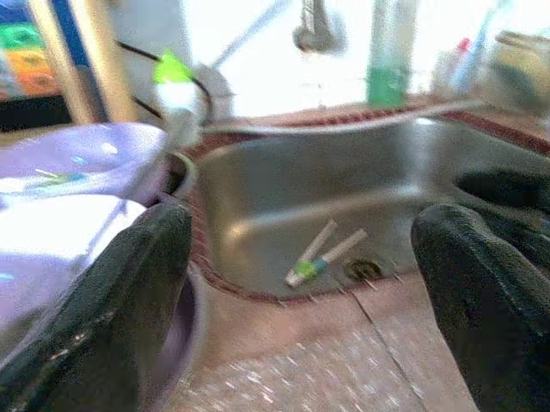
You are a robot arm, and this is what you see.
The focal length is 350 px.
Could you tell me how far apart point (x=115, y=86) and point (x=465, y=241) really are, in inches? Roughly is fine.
15

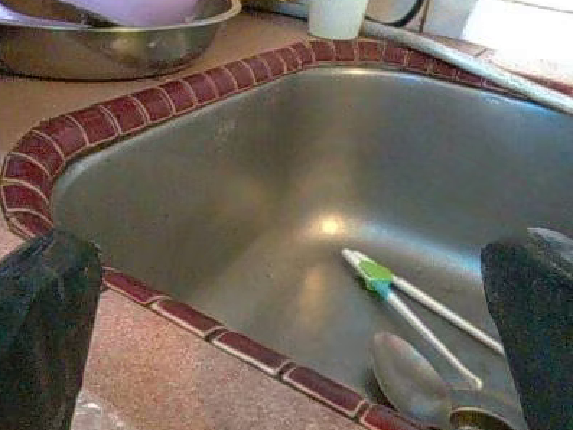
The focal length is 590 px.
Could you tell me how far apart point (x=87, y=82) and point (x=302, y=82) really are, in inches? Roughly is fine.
6

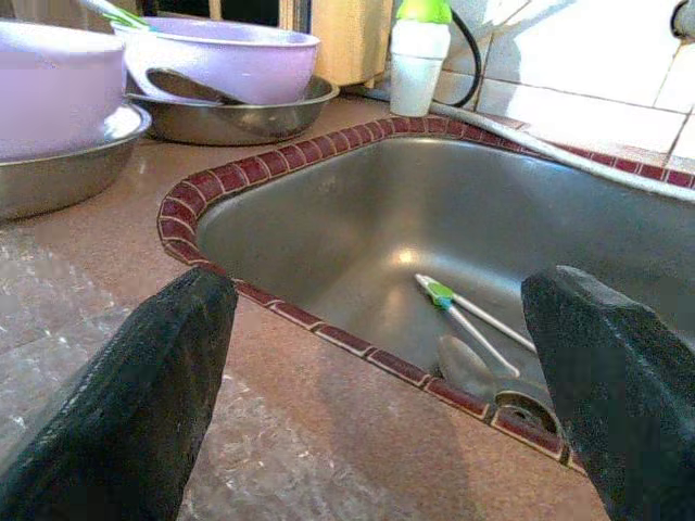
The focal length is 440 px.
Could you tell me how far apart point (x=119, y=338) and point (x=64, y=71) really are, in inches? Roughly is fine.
6

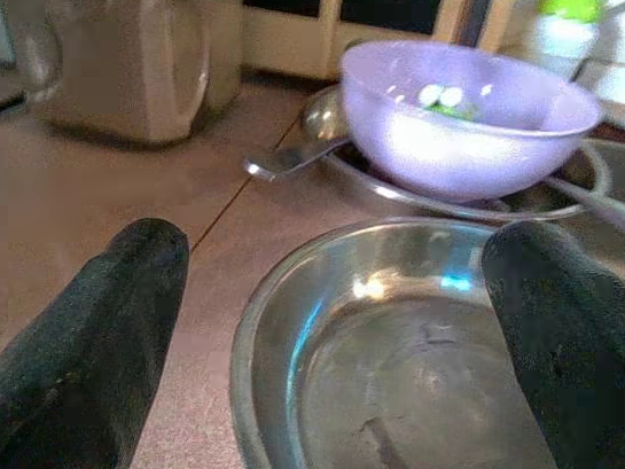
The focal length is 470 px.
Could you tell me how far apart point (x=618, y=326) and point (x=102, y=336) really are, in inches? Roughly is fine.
3

